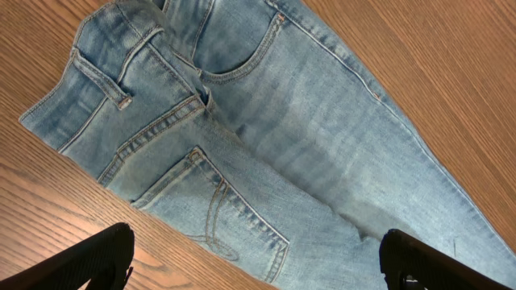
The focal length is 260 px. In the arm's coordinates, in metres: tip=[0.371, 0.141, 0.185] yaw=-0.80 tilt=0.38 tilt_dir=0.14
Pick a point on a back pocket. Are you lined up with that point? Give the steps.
Back pocket: pixel (192, 198)
Going straight down, the gripper lands at: (217, 149)
Gap right in the picture ≈ -0.026 m
Gap up in the picture ≈ -0.028 m
Picture right, in the arm's axes = (cos(yaw), sin(yaw)) = (cos(-0.80), sin(-0.80)) = (0.697, -0.717)
Picture up, in the arm's axes = (-sin(yaw), cos(yaw)) = (0.717, 0.697)
Move = gap right × picture right + gap up × picture up = -0.026 × (0.697, -0.717) + (-0.028) × (0.717, 0.697) = (-0.038, -0.001) m
New position = tip + move = (0.371, 0.141) + (-0.038, -0.001) = (0.333, 0.140) m
Distance to move = √((-0.038)² + (-0.001)²) = 0.038 m
Lined up (within 0.02 m)? 0.038 ≥ 0.02, so no
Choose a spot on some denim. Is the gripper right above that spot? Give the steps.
Denim: pixel (319, 180)
Going straight down, the gripper lands at: (217, 149)
Gap right in the picture ≈ 0.122 m
Gap up in the picture ≈ -0.041 m
Picture right, in the arm's axes = (cos(yaw), sin(yaw)) = (cos(-0.80), sin(-0.80)) = (0.697, -0.717)
Picture up, in the arm's axes = (-sin(yaw), cos(yaw)) = (0.717, 0.697)
Move = gap right × picture right + gap up × picture up = 0.122 × (0.697, -0.717) + (-0.041) × (0.717, 0.697) = (0.056, -0.116) m
New position = tip + move = (0.371, 0.141) + (0.056, -0.116) = (0.427, 0.025) m
Distance to move = √(0.056² + (-0.116)²) = 0.129 m
Lined up (within 0.02 m)? 0.129 ≥ 0.02, so no
